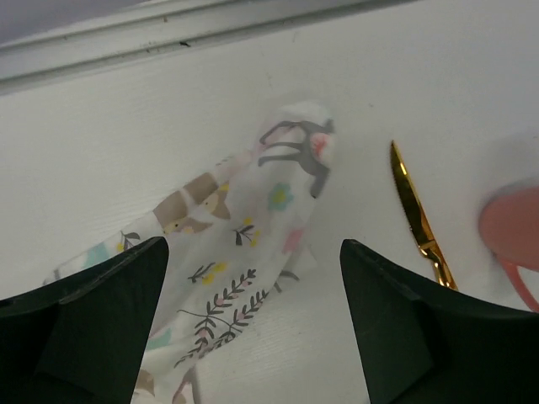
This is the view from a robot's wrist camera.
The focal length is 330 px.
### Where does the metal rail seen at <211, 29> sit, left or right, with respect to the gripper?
left

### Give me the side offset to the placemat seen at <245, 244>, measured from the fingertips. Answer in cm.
left 1.4

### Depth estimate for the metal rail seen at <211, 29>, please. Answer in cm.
31.3

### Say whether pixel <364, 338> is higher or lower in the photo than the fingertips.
lower

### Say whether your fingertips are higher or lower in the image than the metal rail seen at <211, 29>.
lower

